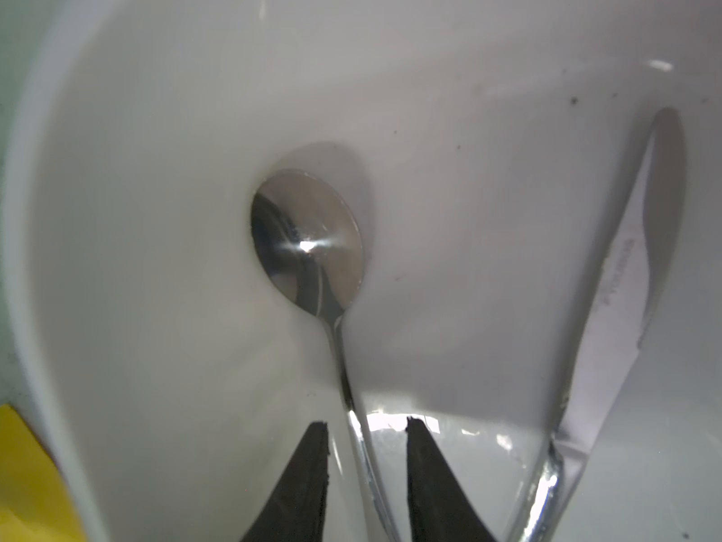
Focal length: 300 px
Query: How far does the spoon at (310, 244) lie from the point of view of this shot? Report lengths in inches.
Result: Approx. 4.1 in
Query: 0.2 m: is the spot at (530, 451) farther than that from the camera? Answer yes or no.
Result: No
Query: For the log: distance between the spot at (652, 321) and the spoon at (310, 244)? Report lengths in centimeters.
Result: Approx. 10.3 cm
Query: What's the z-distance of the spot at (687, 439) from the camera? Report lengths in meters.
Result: Approx. 0.090 m
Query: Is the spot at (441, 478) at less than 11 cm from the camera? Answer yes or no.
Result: Yes
